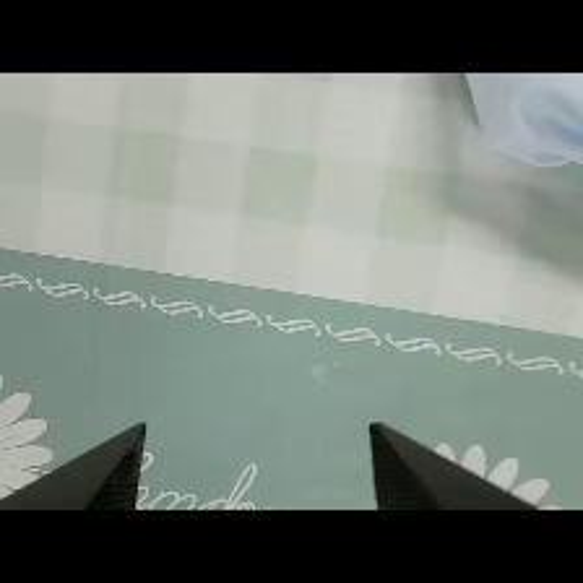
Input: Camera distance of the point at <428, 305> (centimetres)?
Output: 35.6 centimetres
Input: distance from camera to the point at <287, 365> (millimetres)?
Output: 367 millimetres
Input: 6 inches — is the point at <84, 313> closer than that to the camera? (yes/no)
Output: No
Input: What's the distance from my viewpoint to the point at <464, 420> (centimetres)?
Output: 36.2 centimetres
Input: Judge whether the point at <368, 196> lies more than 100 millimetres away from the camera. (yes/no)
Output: Yes
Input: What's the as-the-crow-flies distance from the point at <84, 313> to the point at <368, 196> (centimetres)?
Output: 18.7 centimetres
